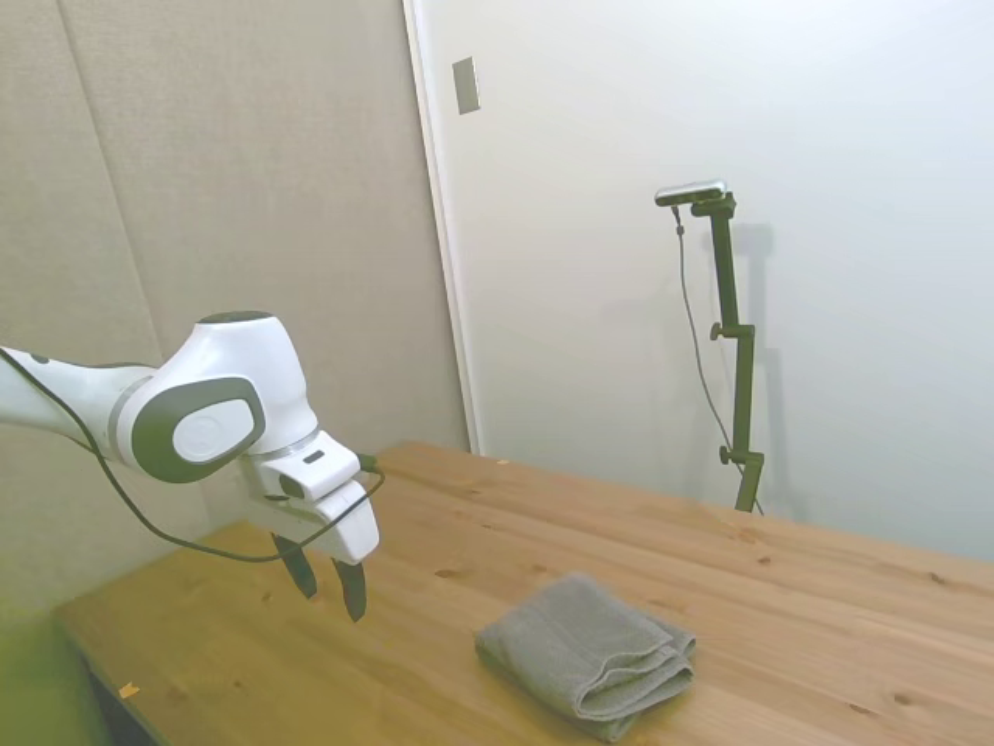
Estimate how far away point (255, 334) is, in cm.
56.5
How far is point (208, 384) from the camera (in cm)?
52.7
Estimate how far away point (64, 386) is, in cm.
54.1
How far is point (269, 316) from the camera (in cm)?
58.9
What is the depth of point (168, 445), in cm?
49.9
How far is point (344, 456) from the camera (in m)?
0.609
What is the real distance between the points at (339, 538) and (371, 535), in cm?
3.2
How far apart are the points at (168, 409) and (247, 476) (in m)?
0.134
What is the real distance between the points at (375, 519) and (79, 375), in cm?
30.2
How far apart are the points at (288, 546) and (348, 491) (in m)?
0.158
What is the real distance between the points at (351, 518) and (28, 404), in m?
0.291
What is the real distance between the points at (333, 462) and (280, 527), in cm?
13.5
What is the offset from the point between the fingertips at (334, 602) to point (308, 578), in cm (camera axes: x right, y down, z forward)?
-3.6, -2.1, 1.7
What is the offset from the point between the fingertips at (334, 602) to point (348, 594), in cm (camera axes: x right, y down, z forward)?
2.9, -2.8, -5.3
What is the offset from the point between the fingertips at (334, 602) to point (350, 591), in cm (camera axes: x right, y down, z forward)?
3.1, -3.1, -5.2
